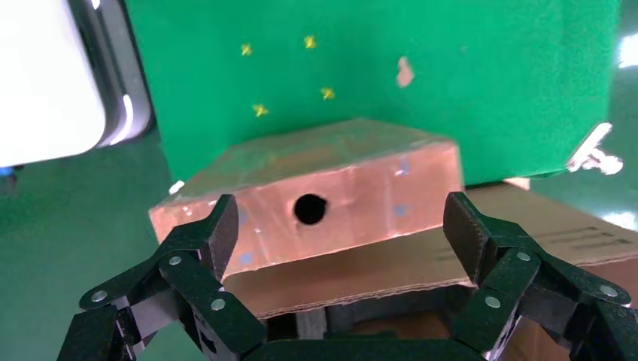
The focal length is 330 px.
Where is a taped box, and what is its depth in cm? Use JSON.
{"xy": [339, 186], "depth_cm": 18.2}
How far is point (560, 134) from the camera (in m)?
0.411
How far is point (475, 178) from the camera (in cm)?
42.6
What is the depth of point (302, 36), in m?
0.373
